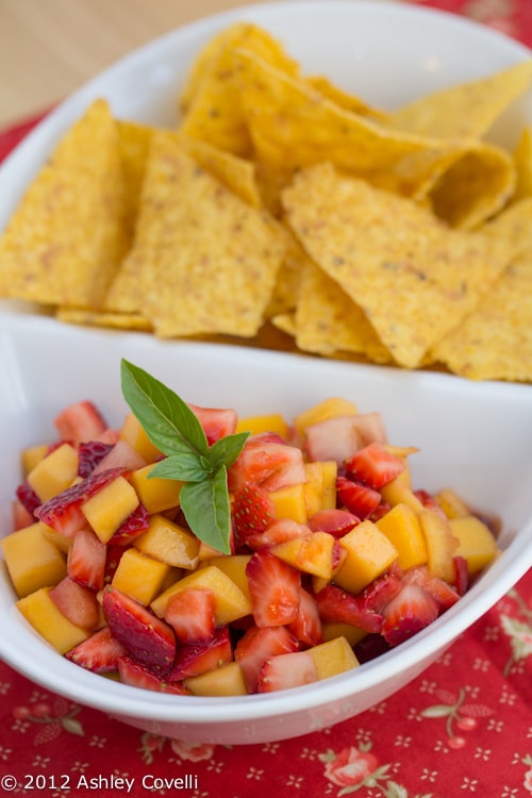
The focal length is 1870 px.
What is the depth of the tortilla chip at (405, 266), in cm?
45.9
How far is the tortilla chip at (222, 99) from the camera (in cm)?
48.8
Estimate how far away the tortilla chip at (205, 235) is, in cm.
46.6
